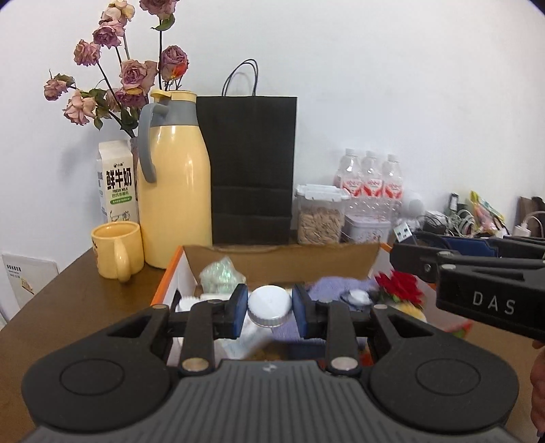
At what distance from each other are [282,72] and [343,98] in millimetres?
174

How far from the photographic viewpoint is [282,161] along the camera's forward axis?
0.528 meters

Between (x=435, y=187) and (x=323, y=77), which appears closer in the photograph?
(x=323, y=77)

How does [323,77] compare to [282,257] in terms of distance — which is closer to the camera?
[282,257]

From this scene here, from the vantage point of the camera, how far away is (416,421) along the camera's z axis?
0.113 feet

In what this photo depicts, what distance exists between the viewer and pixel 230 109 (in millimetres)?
502

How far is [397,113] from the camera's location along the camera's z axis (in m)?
0.613

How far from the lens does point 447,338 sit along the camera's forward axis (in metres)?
0.062

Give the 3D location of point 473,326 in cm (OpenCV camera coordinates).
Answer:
(30.8, 15.1, 27.4)

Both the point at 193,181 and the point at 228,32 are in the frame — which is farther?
the point at 228,32

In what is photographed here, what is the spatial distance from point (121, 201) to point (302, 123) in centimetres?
47.4

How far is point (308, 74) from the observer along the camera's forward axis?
57.2cm

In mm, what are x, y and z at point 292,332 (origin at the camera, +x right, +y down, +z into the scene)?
(21, 99, 227)

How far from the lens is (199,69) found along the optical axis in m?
0.548

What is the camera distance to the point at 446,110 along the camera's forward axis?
1.997ft

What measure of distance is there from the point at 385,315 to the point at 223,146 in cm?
50.7

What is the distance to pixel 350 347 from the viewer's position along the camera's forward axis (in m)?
0.068

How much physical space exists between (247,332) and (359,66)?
27.30 inches

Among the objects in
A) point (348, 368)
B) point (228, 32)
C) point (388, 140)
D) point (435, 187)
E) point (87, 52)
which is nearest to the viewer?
point (348, 368)

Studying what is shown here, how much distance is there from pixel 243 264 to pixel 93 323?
24.1 centimetres

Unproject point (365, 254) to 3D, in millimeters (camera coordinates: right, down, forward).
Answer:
(159, 44, 408)

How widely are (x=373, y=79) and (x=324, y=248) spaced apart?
0.522m

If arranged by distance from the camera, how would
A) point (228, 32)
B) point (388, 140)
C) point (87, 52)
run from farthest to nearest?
1. point (388, 140)
2. point (228, 32)
3. point (87, 52)
